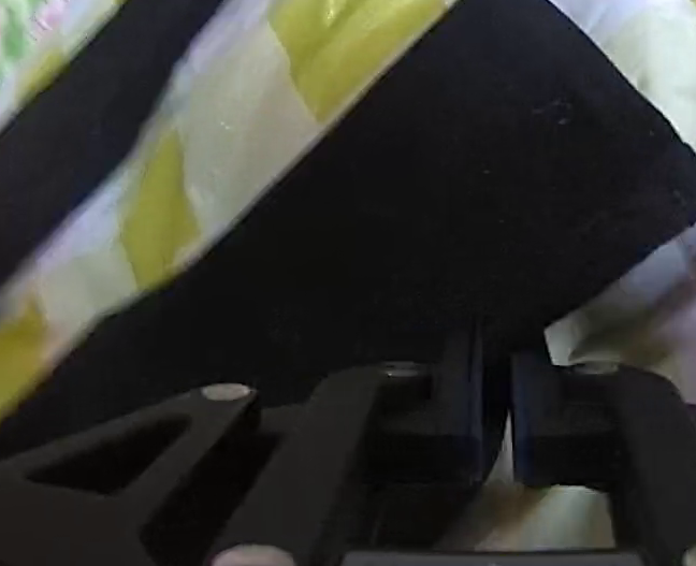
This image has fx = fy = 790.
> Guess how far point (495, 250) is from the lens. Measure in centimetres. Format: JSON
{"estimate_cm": 15.2}
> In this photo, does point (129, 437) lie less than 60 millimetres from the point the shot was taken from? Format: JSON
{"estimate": false}
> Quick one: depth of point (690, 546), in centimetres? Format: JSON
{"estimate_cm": 5.9}
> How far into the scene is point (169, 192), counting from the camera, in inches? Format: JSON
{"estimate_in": 11.2}
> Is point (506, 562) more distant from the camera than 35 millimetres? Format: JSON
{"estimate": true}
